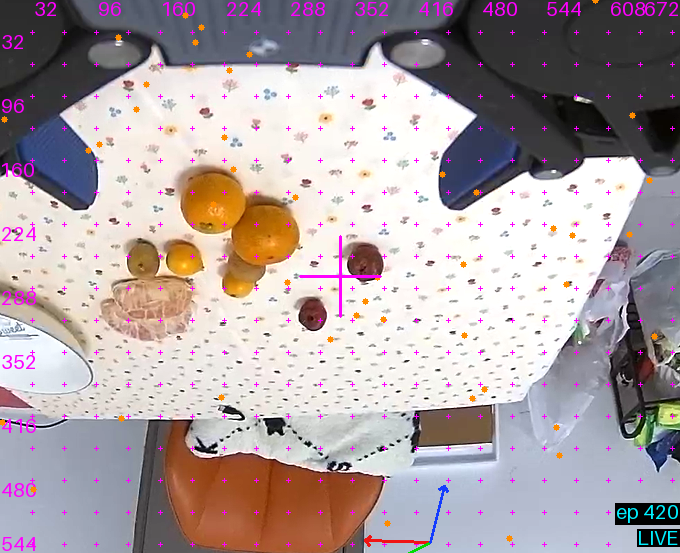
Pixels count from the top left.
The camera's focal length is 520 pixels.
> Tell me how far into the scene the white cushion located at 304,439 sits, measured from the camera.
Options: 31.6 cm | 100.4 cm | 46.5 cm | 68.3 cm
100.4 cm
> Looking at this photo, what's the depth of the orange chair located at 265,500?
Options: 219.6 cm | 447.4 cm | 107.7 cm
107.7 cm
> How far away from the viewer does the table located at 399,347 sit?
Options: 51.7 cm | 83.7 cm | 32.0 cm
51.7 cm
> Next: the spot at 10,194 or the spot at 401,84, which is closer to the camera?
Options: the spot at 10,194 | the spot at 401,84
the spot at 401,84
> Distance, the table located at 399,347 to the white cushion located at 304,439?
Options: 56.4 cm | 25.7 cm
56.4 cm
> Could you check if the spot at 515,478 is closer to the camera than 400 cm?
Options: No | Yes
Yes
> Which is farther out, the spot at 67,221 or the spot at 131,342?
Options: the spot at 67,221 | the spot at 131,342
the spot at 131,342
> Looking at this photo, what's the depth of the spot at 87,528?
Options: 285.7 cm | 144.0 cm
144.0 cm
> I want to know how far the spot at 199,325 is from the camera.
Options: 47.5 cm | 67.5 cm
47.5 cm
